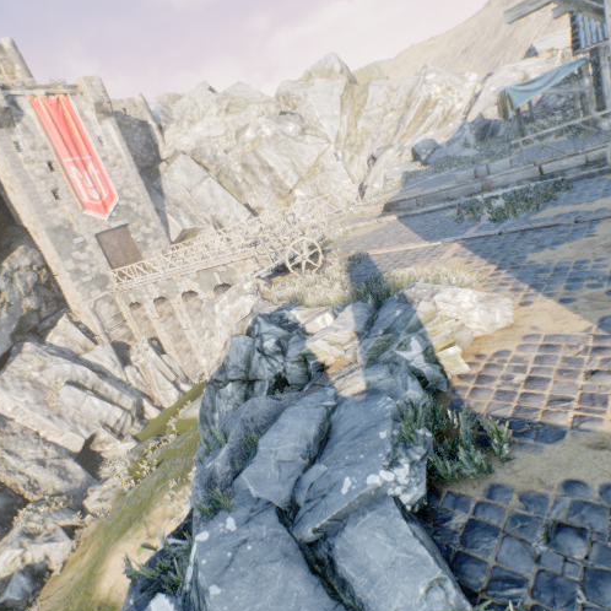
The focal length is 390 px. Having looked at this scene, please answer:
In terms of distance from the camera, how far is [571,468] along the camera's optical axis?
11.3 feet

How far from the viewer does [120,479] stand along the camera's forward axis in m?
18.7

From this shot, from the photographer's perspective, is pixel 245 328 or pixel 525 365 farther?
pixel 245 328

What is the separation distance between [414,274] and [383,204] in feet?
39.6

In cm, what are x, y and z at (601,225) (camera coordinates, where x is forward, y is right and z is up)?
(795, 568, 157)

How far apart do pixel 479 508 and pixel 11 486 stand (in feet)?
76.6

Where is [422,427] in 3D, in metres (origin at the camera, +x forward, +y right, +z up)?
(4.14, 1.17, -1.23)

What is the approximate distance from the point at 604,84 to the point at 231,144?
29.7m

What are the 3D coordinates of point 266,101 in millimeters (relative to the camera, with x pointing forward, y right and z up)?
(39783, -4105, 21247)

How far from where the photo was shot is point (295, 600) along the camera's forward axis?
2.83 m

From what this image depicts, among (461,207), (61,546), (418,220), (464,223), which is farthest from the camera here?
(61,546)

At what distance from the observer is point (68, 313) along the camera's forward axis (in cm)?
2671

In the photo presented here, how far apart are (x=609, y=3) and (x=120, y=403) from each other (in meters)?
26.7

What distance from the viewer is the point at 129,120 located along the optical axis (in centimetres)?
3377

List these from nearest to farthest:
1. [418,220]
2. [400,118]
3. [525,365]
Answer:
[525,365], [418,220], [400,118]

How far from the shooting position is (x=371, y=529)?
124 inches

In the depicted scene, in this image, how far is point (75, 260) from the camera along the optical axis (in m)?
25.7

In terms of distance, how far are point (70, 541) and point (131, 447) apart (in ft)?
22.0

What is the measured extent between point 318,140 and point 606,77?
75.7ft

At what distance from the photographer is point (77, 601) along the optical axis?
13880 millimetres

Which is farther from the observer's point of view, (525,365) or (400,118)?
(400,118)

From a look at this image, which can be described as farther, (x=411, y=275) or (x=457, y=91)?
(x=457, y=91)

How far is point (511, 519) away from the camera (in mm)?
3191
